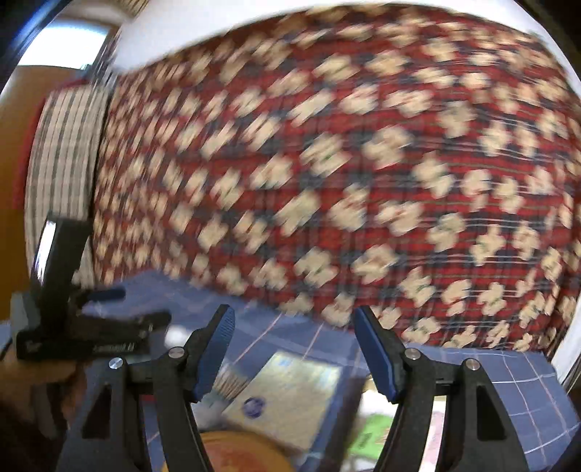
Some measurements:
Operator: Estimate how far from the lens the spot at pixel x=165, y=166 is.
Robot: 49.8cm.
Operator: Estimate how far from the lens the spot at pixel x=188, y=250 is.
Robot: 53.0cm.
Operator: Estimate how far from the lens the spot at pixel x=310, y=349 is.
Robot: 37.1cm.
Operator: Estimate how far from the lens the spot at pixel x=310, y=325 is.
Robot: 44.3cm.
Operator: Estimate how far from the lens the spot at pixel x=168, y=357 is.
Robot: 6.8cm.
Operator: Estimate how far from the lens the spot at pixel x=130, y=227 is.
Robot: 65.8cm.
